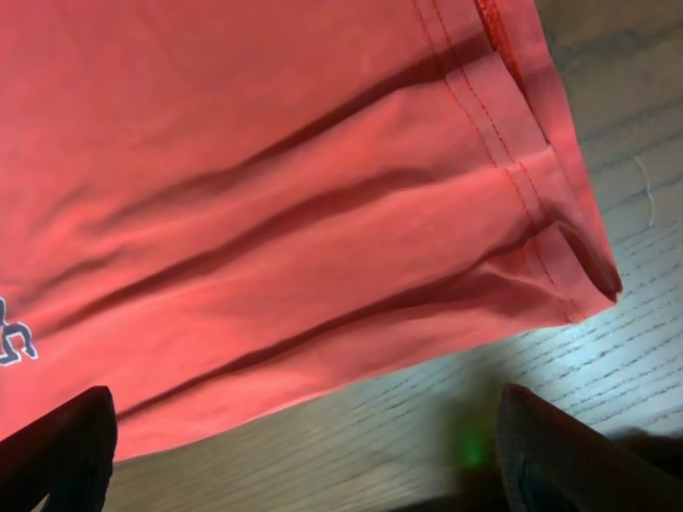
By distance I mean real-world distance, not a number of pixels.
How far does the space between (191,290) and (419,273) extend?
0.126 meters

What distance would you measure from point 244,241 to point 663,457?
23.1cm

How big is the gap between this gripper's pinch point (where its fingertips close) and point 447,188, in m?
0.136

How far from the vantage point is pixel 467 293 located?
0.216m

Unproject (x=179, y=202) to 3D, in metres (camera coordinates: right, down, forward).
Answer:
(-0.084, -0.028, 0.234)

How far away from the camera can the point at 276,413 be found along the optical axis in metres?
0.282

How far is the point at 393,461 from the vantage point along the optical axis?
278mm

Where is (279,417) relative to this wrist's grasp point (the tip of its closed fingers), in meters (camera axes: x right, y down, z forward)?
(-0.030, 0.065, 0.189)

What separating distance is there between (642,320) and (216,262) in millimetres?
202

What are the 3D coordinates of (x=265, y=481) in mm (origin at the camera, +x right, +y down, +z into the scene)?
(-52, 153, 309)

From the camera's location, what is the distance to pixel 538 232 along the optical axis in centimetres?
20.2

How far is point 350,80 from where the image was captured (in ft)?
0.636

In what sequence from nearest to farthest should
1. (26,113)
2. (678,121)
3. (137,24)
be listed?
1. (678,121)
2. (137,24)
3. (26,113)

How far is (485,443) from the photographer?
10.14 inches

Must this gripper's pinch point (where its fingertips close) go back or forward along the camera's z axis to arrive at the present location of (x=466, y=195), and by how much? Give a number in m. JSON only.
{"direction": "forward", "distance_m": 0.108}

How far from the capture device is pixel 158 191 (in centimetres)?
23.4

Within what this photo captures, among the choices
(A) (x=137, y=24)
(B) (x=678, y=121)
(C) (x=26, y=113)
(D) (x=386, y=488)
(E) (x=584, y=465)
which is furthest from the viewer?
(D) (x=386, y=488)

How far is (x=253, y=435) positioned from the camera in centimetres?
29.4

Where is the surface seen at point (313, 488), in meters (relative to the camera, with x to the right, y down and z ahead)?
(-0.019, 0.152, 0.301)

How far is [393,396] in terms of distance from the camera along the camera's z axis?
0.259 metres

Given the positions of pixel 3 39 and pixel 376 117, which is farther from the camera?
pixel 3 39

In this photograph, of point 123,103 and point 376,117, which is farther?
point 123,103

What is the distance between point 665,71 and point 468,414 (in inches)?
6.95

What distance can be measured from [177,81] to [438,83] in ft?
0.387

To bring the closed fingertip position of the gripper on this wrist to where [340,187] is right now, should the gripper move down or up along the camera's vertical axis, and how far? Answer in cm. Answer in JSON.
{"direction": "up", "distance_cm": 6.6}

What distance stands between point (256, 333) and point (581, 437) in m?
0.203

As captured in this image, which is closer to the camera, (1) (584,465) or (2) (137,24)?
(1) (584,465)
